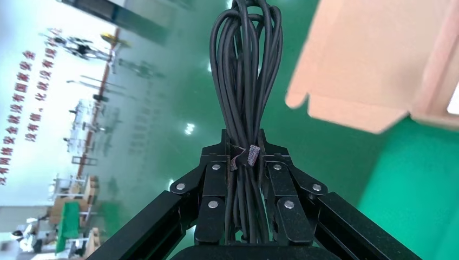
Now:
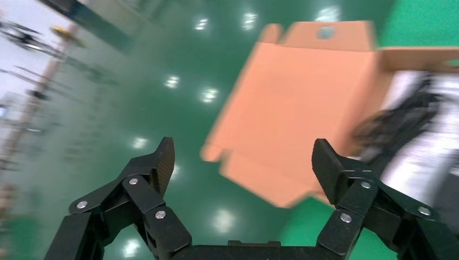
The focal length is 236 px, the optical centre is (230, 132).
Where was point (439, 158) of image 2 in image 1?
out of view
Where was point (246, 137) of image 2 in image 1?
[332, 75]
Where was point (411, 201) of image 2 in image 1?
on the gripper
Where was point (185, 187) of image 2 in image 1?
[273, 136]
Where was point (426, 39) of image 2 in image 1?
out of view
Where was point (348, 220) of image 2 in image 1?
on the gripper
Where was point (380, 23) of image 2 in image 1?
out of view
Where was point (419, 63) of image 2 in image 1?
out of view
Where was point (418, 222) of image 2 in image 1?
on the gripper
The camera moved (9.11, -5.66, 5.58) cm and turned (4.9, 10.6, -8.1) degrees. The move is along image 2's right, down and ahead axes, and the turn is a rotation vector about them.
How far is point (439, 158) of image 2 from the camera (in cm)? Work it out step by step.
Same point in image 1: out of view, so can't triangulate
Estimated depth ≈ 27.6 cm
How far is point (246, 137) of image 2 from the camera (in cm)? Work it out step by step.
Same point in image 1: (332, 75)
Lens distortion: small
Corrected for the turn = (332, 75) rotated by (-4.9, -10.6, 8.1) degrees = (288, 110)
Disparity in x = 288 − 246 = 42 px
Pixels from centre = 288 − 230 = 58 px
Depth = (focal length × move right − pixels from centre × move ahead) / disparity = (236 × 9.11 − 58 × 5.58) / 42 = (2149.96 − 323.64) / 42 = 1826.32 / 42 = 43.5 cm
